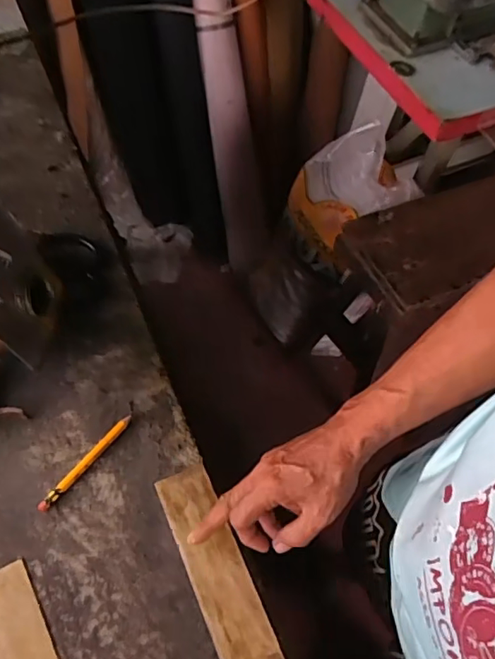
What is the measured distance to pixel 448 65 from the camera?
3.181 ft

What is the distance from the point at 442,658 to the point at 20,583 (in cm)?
36.5

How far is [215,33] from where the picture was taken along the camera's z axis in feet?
4.421

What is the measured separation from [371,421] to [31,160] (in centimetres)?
59.7

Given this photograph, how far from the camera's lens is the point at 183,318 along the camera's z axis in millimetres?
1492

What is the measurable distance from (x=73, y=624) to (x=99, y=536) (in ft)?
0.253

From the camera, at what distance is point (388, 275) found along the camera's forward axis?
0.947 metres

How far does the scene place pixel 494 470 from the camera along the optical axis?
0.989 ft

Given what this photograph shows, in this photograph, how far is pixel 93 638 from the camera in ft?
1.476

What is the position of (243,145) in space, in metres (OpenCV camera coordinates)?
(-0.015, -0.524, 1.601)

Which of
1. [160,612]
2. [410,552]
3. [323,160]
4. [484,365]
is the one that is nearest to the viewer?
[410,552]

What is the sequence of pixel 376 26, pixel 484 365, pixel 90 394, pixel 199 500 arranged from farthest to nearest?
1. pixel 376 26
2. pixel 90 394
3. pixel 199 500
4. pixel 484 365

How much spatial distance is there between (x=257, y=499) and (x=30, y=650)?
241 millimetres

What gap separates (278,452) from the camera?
462 millimetres

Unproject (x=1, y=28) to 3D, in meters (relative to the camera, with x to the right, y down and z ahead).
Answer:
(-0.394, -0.478, 0.886)

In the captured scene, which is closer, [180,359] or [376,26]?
[376,26]

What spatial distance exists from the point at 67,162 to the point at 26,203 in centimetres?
8.5

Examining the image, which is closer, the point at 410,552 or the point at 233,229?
the point at 410,552

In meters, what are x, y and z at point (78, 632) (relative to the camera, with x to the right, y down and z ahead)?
(-0.149, 0.268, 0.451)

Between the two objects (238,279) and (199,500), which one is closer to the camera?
(199,500)

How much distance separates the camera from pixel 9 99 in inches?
31.43

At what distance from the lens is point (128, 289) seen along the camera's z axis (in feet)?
2.103

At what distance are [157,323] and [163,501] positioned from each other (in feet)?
3.126
